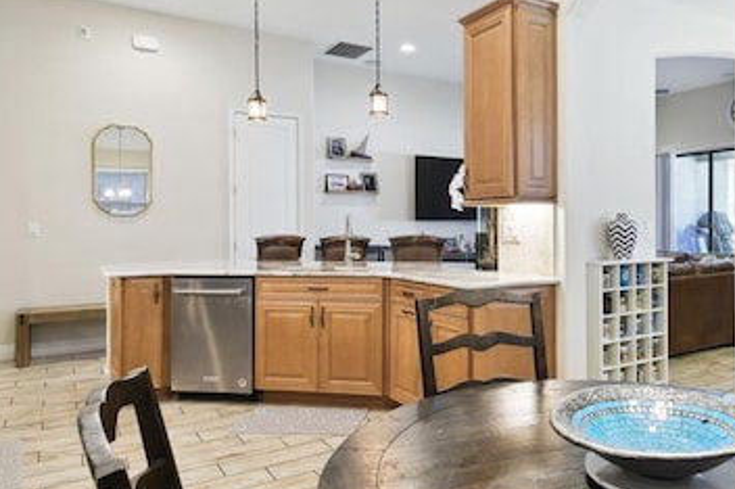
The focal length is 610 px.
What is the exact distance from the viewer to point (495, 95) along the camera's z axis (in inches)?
141

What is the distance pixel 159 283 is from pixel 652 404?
3.93 meters

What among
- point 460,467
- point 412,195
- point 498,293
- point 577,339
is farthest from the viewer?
point 412,195

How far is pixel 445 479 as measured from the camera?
1077 mm

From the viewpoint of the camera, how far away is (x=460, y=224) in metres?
8.96

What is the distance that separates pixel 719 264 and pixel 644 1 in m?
2.78

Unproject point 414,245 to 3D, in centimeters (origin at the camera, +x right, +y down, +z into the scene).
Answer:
(44, 1, 535)

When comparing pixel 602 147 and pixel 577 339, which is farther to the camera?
pixel 602 147

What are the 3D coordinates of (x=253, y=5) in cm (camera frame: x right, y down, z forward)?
(-108, -236, 622)

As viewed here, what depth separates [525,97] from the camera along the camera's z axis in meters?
3.46

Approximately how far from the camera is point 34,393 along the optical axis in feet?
16.0

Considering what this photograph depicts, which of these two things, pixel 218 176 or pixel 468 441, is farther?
pixel 218 176

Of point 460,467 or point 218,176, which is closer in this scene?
point 460,467

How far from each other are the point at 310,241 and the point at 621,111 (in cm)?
433

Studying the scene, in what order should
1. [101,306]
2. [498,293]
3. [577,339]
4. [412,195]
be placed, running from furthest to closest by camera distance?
[412,195], [101,306], [577,339], [498,293]

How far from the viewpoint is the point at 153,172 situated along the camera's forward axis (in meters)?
6.57

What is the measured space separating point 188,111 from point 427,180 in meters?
3.29

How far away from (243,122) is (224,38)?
91 centimetres

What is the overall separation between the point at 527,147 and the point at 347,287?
1558 millimetres

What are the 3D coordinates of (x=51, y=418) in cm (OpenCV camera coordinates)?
(-199, 112, 427)

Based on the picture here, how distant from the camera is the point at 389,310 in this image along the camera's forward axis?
414cm

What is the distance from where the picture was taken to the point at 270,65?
7.09m

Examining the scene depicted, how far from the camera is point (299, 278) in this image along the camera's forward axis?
171 inches
